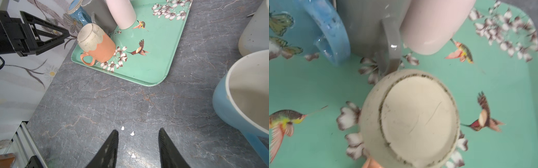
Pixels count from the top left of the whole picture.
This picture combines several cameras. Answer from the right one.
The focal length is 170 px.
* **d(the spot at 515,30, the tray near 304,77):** 0.375 meters.
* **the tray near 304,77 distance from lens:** 0.204 meters.
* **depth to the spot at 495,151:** 0.260 meters.
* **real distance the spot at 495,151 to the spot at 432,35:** 0.182 meters.
